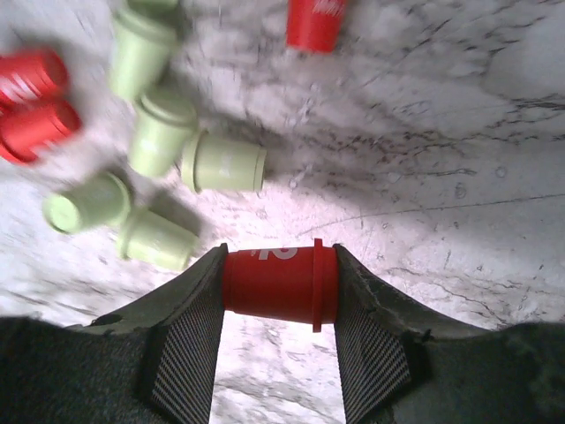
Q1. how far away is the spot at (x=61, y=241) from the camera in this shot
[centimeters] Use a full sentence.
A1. The camera sees the spot at (x=61, y=241) at a depth of 24.8 cm.

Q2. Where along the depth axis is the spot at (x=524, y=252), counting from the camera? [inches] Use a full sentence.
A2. The estimated depth of the spot at (x=524, y=252) from the camera is 7.4 in.

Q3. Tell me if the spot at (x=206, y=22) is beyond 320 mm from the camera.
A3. nope

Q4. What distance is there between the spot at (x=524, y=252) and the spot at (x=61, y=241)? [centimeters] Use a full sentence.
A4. The vector from the spot at (x=524, y=252) to the spot at (x=61, y=241) has a length of 29.9 cm.

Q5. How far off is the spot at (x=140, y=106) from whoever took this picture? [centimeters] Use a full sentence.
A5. The spot at (x=140, y=106) has a depth from the camera of 17.8 cm.

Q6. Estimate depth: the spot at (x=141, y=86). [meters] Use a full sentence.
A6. Looking through the camera, the spot at (x=141, y=86) is about 0.190 m away.

